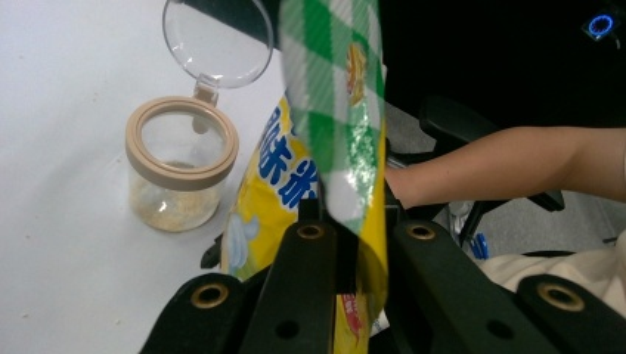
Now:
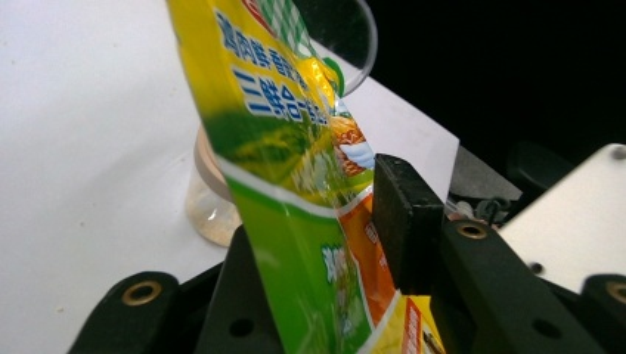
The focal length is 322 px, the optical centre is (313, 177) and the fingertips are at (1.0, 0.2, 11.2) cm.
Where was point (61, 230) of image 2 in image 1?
[7, 246]
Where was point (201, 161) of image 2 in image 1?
[136, 160]
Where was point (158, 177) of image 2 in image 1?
[97, 181]
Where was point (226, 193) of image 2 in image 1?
[169, 184]
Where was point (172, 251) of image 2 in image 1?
[124, 245]
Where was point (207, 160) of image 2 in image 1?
[141, 158]
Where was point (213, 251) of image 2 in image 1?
[165, 238]
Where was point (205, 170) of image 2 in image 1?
[143, 167]
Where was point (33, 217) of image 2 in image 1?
out of view
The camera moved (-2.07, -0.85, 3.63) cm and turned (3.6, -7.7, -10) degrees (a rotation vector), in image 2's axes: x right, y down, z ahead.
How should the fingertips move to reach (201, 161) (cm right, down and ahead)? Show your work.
Same point in image 1: (136, 160)
Lens distortion: small, but the shift is too small to rely on once the turn is undone
Depth ~ 19.6 cm
Right of the camera = (x - centre x) * depth / focal length = (201 - 313) * 19.6 / 322 = -6.8 cm
Down from the camera = (y - centre y) * depth / focal length = (161 - 177) * 19.6 / 322 = -1.0 cm
Offset = (right, down, depth) - fingertips = (-6.8, -1.0, 19.6) - (1.0, 0.2, 11.2) = (-7.8, -1.2, 8.4) cm
Between the fingers? no
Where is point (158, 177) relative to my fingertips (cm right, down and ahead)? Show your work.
Same point in image 1: (97, 181)
Lens distortion: small
Without the rotation = (97, 181) rotated by (-3.6, 7.7, 10) degrees = (155, 169)
Shift in y = 169 - 177 = -8 px, too small to triangulate
Depth ~ 27.3 cm
Right of the camera = (x - centre x) * depth / focal length = (158 - 313) * 27.3 / 322 = -13.1 cm
Down from the camera = (y - centre y) * depth / focal length = (177 - 177) * 27.3 / 322 = 0.0 cm
Offset = (right, down, depth) - fingertips = (-13.1, 0.0, 27.3) - (1.0, 0.2, 11.2) = (-14.1, -0.2, 16.1) cm
Between the fingers? no
